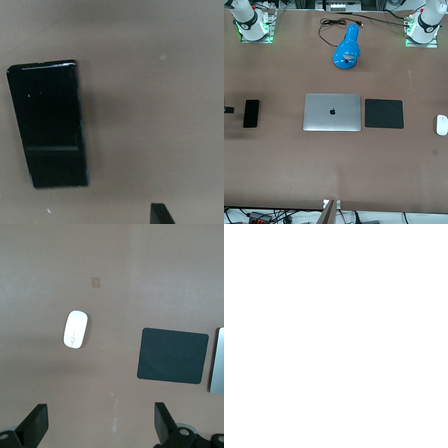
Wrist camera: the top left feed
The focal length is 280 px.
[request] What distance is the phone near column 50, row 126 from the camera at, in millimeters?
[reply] ~304 mm
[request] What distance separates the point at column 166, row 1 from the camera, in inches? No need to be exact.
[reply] ~10 in
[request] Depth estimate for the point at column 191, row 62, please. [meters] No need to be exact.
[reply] ~0.29 m
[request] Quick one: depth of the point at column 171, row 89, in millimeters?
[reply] ~301 mm
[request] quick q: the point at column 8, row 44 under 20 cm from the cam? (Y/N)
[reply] N
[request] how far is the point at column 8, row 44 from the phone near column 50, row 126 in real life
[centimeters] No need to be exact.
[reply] ~10 cm
